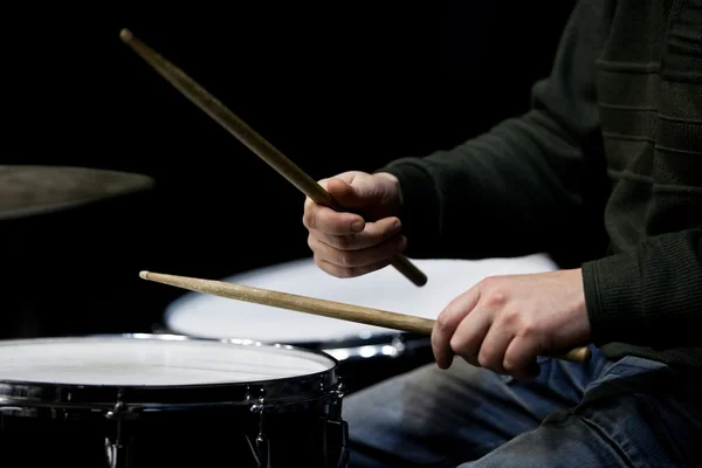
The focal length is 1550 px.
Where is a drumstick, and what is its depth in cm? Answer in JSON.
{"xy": [318, 307], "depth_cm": 118.9}
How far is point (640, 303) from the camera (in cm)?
112.9
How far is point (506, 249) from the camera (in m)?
1.43
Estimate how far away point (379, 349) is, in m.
1.53
